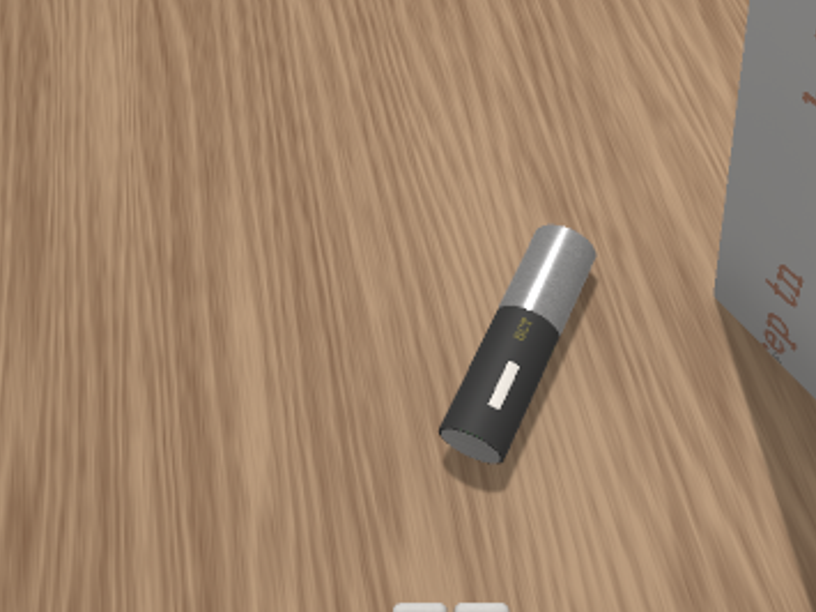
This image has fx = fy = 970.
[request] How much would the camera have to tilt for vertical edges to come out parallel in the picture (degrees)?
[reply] 57
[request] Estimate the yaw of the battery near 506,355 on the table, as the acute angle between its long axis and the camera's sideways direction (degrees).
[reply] 64
